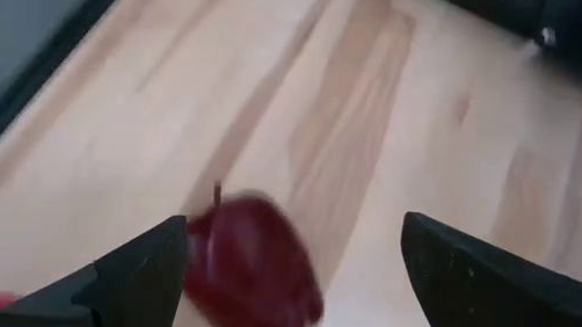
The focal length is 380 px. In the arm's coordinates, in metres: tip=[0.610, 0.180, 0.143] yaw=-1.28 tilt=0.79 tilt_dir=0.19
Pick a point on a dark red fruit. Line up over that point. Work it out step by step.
Dark red fruit: pixel (252, 271)
Spot straight below the gripper: (256, 278)
Gap right in the image ≈ -0.003 m
Gap up in the image ≈ 0.004 m
Image right, in the arm's axes = (cos(yaw), sin(yaw)) = (cos(-1.28), sin(-1.28)) = (0.287, -0.958)
Image up, in the arm's axes = (-sin(yaw), cos(yaw)) = (0.958, 0.287)
Move = gap right · image right + gap up · image up = -0.003 · (0.287, -0.958) + 0.004 · (0.958, 0.287) = (0.003, 0.004) m
Target = tip + move = (0.610, 0.180) + (0.003, 0.004) = (0.613, 0.184) m
Length of the move = √(0.003² + 0.004²) = 0.005 m
Already lined up (within 0.02 m)? 0.005 < 0.02, so yes
